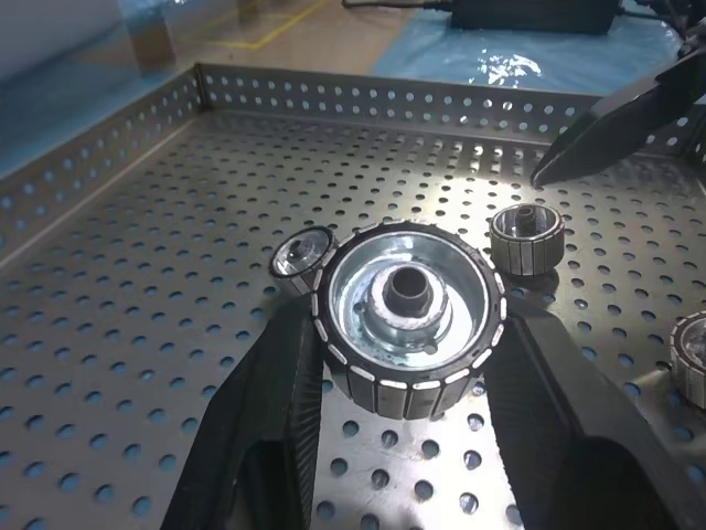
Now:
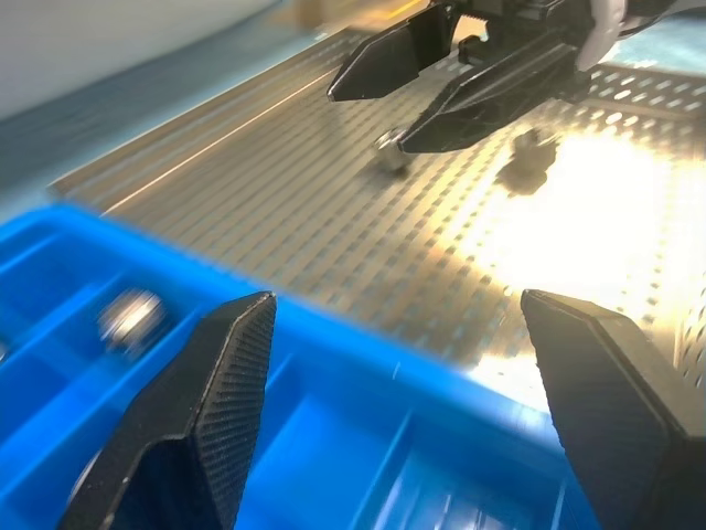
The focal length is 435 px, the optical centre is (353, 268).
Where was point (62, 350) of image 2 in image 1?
out of view
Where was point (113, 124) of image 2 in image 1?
out of view
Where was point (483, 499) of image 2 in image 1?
out of view
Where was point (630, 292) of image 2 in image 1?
out of view
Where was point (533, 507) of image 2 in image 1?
out of view
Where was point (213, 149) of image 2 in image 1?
out of view
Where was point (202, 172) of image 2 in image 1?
out of view
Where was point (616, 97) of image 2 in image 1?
hidden
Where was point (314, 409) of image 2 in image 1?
out of view
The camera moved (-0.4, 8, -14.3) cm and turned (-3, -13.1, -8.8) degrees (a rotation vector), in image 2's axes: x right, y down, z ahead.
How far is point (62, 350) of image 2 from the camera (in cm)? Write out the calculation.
Same point in image 1: out of view, so can't triangulate
Depth by eye ≈ 21.9 cm
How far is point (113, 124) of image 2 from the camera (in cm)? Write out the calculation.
Same point in image 1: out of view, so can't triangulate
Depth by eye ≈ 47.3 cm
